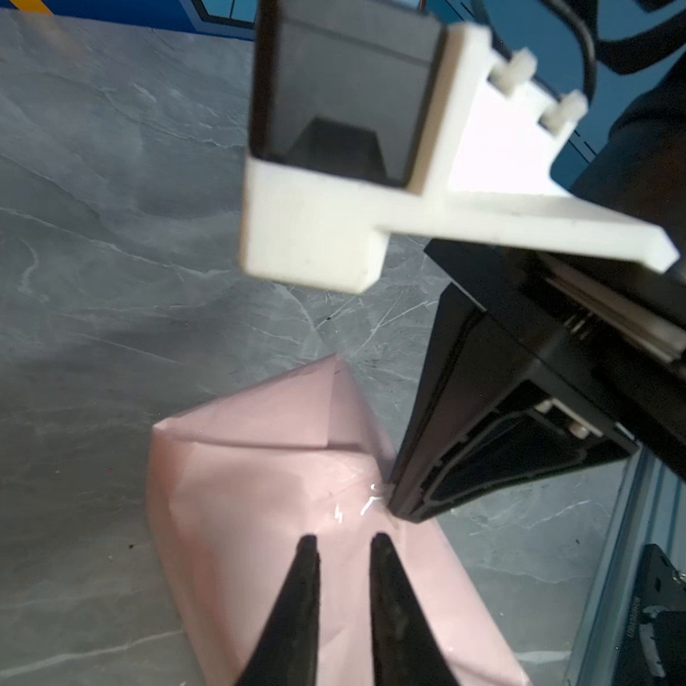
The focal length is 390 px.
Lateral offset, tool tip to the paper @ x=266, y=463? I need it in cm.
left by 2.6
